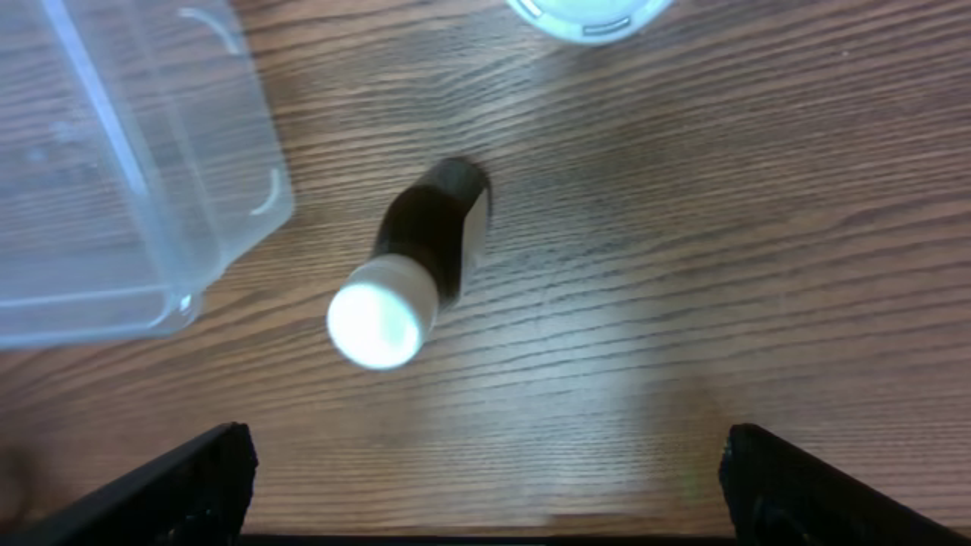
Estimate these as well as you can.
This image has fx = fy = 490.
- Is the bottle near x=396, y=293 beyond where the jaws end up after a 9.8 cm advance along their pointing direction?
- no
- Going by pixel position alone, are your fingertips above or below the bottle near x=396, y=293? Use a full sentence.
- In the image, the fingertips are below the bottle near x=396, y=293.
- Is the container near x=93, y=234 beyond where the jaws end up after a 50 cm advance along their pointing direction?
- no
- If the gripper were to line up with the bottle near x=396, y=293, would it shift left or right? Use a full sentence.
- With the gripper as reference, the bottle near x=396, y=293 sits to the left.
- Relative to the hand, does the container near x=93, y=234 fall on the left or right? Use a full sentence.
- In the photo, the container near x=93, y=234 is found to the left of the gripper.
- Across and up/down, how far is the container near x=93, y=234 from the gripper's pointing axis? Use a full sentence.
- The sideways and vertical offset from the gripper's axis to the container near x=93, y=234 is 23.5 cm to the left and 3.0 cm down.
